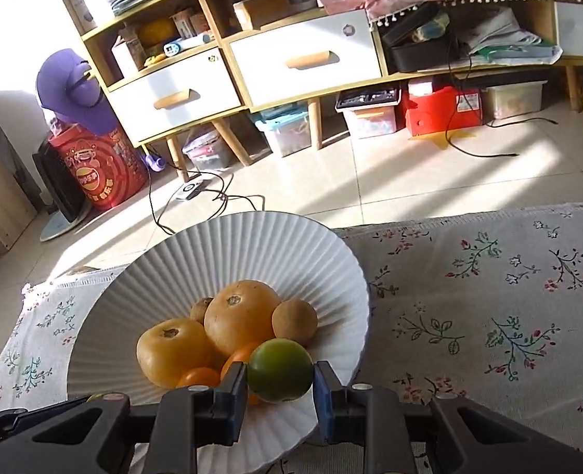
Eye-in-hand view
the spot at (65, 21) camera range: 0.848 meters.
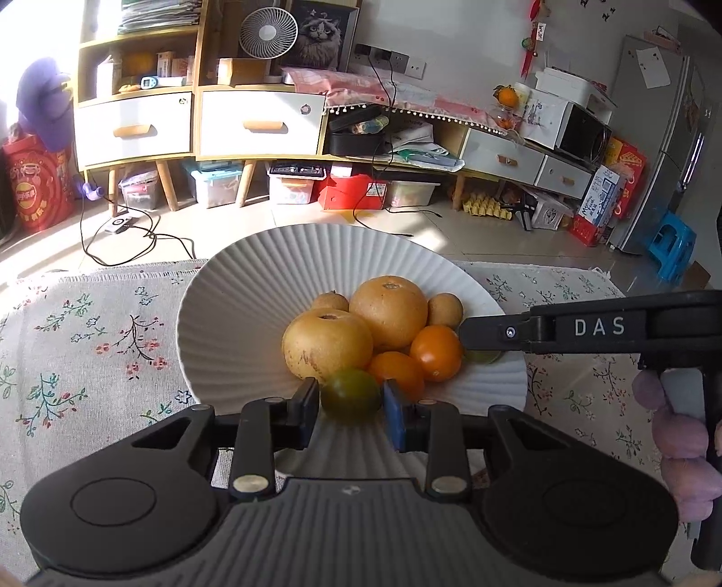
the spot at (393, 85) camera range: 0.908 meters.
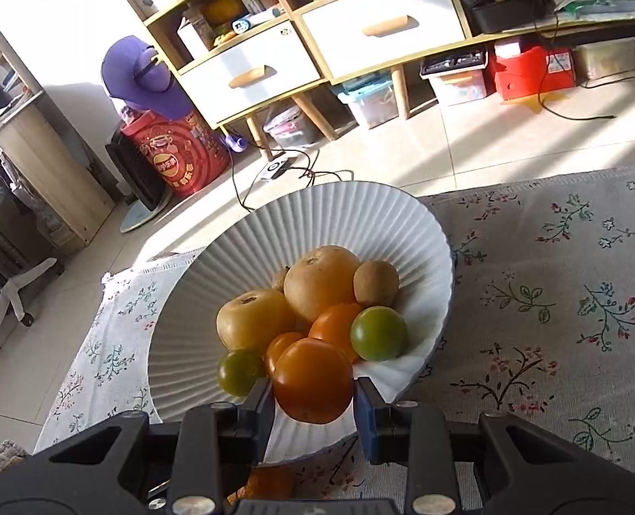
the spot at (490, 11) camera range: 0.753 meters.
